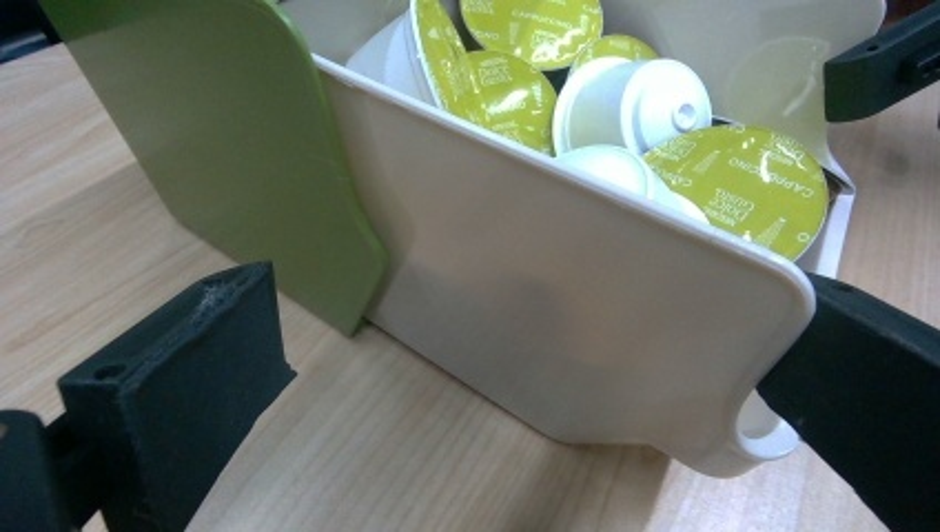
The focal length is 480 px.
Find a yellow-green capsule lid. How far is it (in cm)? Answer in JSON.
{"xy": [746, 171], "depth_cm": 12.6}
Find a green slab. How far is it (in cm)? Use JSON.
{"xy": [198, 65], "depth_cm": 12.4}
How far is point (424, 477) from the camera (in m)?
0.160
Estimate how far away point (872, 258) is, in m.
0.225
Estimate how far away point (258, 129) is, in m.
0.126
